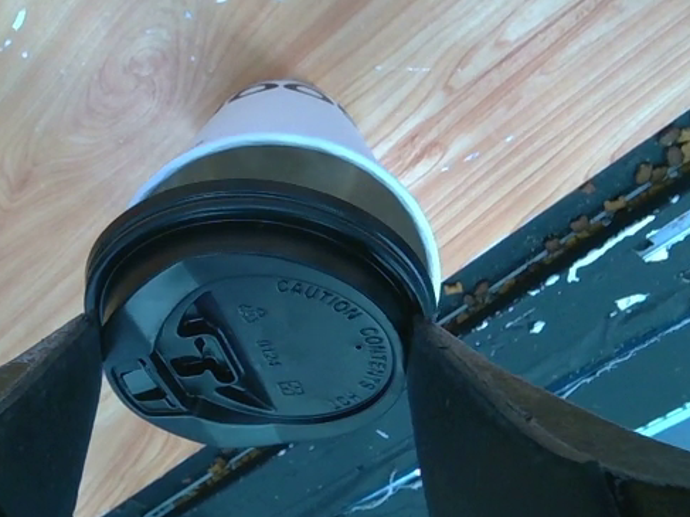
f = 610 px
* **measured depth of the spot at pixel column 481, row 408:** 10 cm.
* **the spot at pixel column 612, row 279 or the spot at pixel column 53, row 504 in front:** The spot at pixel column 53, row 504.
* **the spot at pixel column 524, row 384 or the spot at pixel column 126, row 502 farther away:** The spot at pixel column 126, row 502.
* **the spot at pixel column 573, row 497 z distance from camera:** 7 cm.
* **range the spot at pixel column 524, row 384 to the spot at pixel column 573, row 497:** 3 cm.
